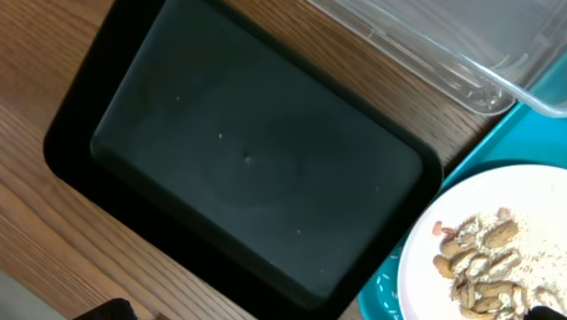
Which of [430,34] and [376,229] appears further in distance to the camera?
[376,229]

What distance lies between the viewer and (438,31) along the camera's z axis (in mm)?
297

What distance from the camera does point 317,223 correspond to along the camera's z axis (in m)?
0.335

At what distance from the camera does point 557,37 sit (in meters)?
0.276

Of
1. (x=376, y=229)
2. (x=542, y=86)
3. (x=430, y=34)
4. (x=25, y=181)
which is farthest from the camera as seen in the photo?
(x=25, y=181)

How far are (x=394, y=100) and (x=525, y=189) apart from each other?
121mm

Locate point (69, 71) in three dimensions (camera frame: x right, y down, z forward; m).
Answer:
(-0.181, -0.075, 0.371)

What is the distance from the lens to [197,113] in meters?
0.348

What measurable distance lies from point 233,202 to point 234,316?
0.353ft

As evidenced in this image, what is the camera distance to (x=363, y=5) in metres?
0.308

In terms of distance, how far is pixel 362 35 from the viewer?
12.22 inches

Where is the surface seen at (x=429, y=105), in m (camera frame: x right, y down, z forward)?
(0.114, -0.043, 0.306)

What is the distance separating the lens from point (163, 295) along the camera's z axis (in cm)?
38.0

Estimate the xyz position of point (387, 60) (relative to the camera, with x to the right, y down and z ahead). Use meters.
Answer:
(0.081, -0.077, 0.309)

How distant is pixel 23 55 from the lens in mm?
379

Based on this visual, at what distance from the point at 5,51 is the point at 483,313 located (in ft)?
1.504

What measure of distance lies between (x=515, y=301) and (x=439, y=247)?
7.1 centimetres

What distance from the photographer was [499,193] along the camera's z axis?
11.44 inches

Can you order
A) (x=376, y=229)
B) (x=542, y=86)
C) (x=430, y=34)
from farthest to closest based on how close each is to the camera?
(x=376, y=229), (x=430, y=34), (x=542, y=86)

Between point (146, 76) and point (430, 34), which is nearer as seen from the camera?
point (430, 34)

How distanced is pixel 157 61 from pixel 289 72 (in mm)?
111

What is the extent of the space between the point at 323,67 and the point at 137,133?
169 millimetres

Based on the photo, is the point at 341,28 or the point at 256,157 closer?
the point at 341,28
